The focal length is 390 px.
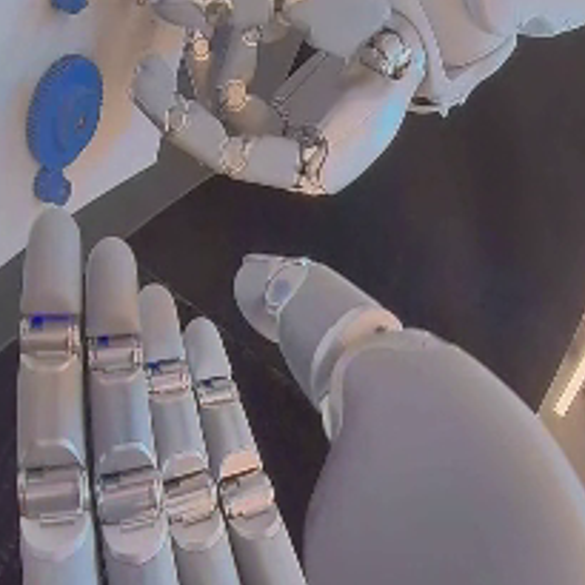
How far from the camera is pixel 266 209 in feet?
3.032

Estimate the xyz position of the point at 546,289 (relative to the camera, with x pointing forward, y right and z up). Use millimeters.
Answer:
(944, 705, 36)

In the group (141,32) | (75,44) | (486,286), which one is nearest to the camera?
(75,44)

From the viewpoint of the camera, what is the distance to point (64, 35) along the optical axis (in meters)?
0.204

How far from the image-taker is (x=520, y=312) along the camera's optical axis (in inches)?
37.85

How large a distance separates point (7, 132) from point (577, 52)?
45.78 inches

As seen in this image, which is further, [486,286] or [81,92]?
[486,286]

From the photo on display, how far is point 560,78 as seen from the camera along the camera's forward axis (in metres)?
0.814

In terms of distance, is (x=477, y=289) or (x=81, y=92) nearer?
(x=81, y=92)

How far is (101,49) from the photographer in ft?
0.800

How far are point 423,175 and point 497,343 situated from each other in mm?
437

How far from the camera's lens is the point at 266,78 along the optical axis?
633 mm

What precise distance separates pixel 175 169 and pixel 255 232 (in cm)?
45.1

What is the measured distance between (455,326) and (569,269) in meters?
0.374

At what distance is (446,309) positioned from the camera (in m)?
0.972

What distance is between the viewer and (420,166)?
885 millimetres

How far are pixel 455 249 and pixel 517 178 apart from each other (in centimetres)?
22.7

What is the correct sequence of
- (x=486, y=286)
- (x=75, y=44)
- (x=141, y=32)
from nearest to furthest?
(x=75, y=44) < (x=141, y=32) < (x=486, y=286)

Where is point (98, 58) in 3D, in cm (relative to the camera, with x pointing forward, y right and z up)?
(24.6, -13.6, 13.8)

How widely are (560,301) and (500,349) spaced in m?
0.220

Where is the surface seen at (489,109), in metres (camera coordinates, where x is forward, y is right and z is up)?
(0.844, 0.462, 0.376)

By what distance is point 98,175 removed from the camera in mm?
320
